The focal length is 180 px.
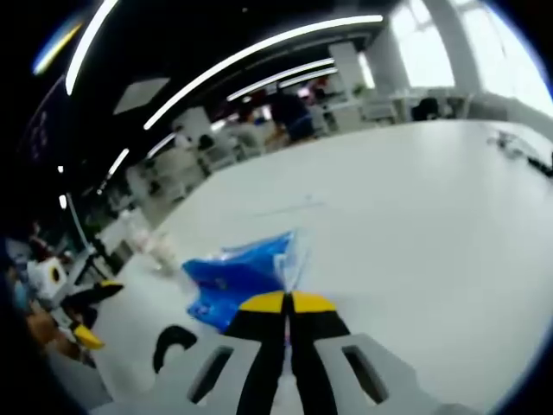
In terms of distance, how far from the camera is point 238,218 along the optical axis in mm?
469

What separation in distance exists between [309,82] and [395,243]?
568.4cm

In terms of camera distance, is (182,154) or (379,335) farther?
(182,154)

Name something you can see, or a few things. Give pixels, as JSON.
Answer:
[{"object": "cable", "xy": [172, 341]}]

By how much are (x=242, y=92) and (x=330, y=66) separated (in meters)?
2.67

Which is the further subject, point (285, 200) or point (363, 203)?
point (285, 200)

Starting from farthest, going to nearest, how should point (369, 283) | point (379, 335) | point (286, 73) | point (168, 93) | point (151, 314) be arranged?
1. point (286, 73)
2. point (168, 93)
3. point (151, 314)
4. point (369, 283)
5. point (379, 335)

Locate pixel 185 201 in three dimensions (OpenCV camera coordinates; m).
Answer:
(-0.509, -0.046, 0.848)

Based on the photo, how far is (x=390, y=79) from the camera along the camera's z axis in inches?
127.72

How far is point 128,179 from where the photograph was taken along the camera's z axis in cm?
346.5

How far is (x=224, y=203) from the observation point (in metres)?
0.60

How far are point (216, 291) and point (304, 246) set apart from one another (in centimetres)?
16.5

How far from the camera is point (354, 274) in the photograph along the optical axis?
21.8 centimetres

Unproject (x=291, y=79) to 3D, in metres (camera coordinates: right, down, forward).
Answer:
(0.204, -3.778, 4.335)

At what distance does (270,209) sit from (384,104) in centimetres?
296.1

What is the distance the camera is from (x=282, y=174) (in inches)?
24.81

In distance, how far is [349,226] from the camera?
298mm

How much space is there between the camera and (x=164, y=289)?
31.9 centimetres
